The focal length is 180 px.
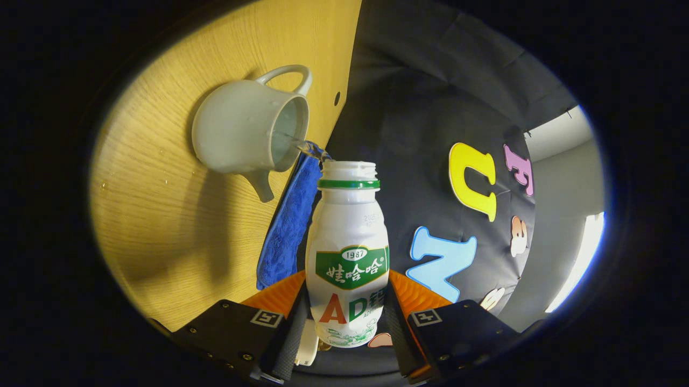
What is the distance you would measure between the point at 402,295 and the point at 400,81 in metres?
0.753

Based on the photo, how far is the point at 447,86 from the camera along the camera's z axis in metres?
0.488

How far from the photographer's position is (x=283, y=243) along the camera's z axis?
12.10 inches

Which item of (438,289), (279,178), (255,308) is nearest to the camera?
(255,308)

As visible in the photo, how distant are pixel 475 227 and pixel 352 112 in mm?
687

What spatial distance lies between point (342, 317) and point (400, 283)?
4.9 cm

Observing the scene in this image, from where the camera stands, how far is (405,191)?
0.527 m

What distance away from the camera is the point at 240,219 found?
8.05 inches

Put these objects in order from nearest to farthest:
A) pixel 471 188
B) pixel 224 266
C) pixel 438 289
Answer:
pixel 224 266
pixel 438 289
pixel 471 188

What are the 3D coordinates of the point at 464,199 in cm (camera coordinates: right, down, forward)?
(43.7, 0.8, 52.3)

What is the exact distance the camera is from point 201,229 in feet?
0.424

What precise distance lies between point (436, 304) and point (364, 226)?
7.3 centimetres

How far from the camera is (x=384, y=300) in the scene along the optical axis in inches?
3.99

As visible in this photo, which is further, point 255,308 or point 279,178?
point 279,178

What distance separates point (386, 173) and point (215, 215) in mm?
492

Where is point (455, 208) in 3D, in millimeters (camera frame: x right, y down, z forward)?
(388, 46, 514)

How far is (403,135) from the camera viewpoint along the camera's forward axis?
22.58 inches

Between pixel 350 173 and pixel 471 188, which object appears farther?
pixel 471 188

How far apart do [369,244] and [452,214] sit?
0.556m

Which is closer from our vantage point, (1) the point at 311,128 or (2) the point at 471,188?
(1) the point at 311,128

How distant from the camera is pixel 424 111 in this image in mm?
560

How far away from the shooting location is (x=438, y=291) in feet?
1.506

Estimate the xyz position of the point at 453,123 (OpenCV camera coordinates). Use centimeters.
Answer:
(46.3, -35.6, 56.4)
